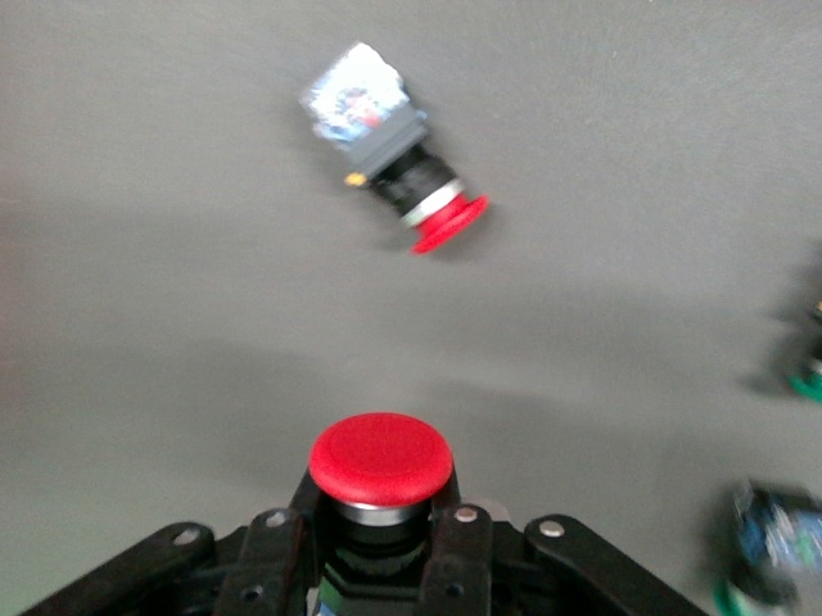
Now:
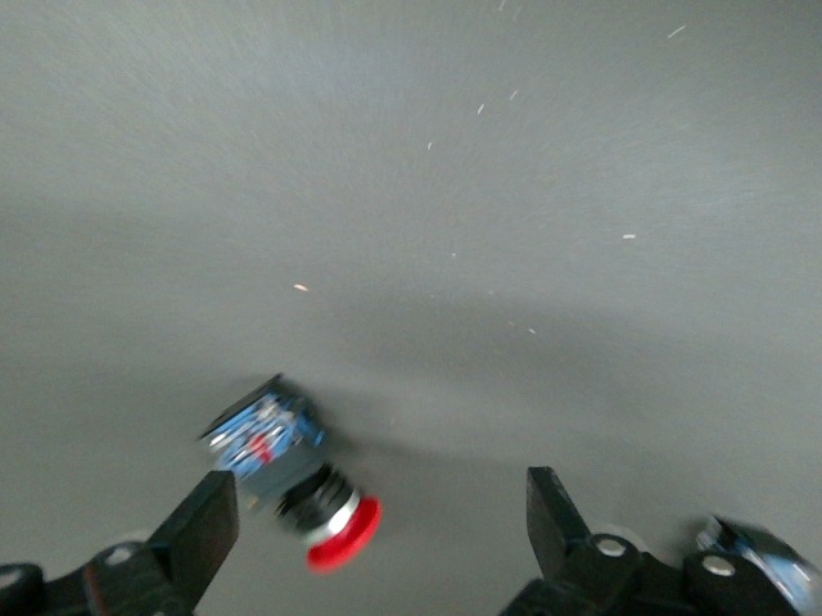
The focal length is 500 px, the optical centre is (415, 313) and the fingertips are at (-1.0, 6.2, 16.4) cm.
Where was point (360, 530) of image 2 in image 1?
[461, 214]
